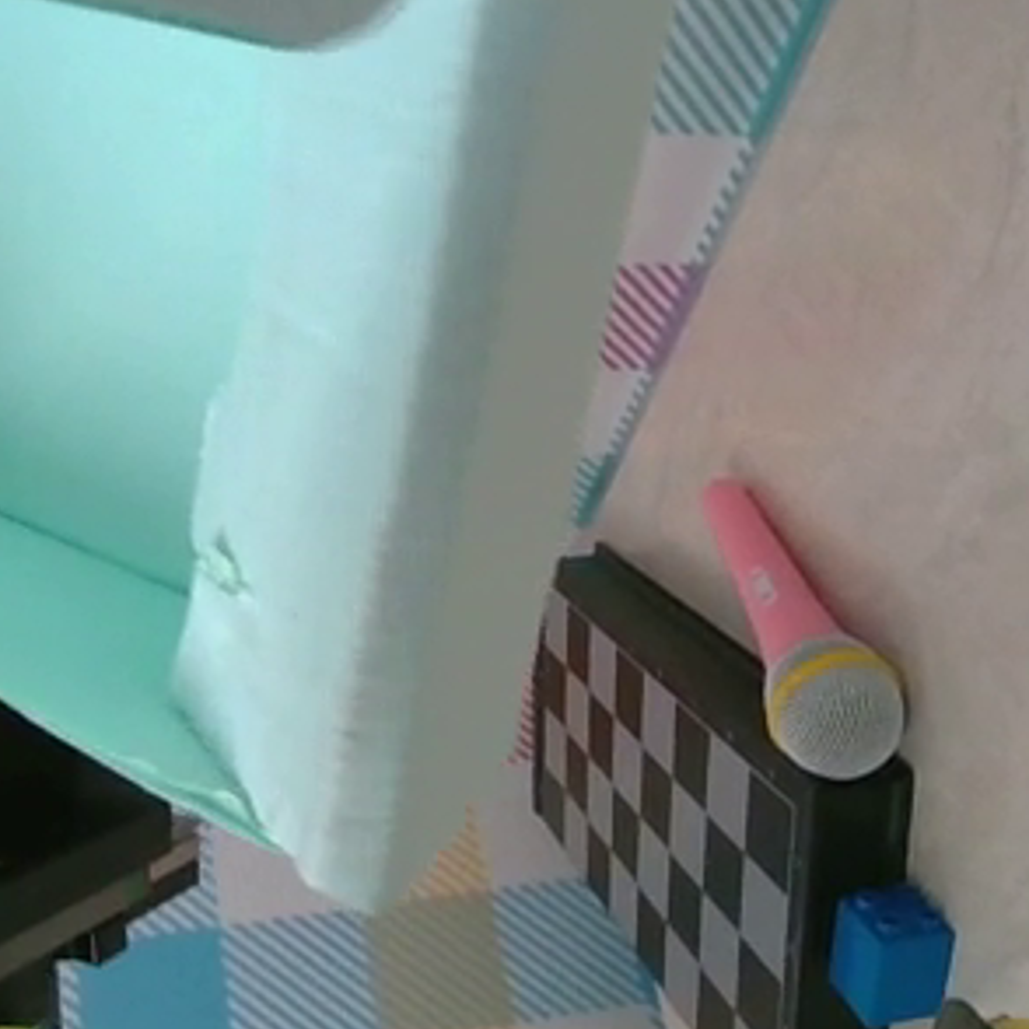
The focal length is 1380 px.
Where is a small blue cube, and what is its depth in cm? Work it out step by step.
Position in the image: (887, 957)
Edge pixels: (892, 887), (892, 1023)
Size in pixels = 1023 − 887 = 136 px
Real size ≈ 5.0 cm
Depth = focal length × real size / size in pixels = 1380 × 5.0 / 136 = 50.7 cm
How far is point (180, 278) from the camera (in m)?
0.165
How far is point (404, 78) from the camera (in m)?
0.105
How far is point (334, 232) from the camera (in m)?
0.109
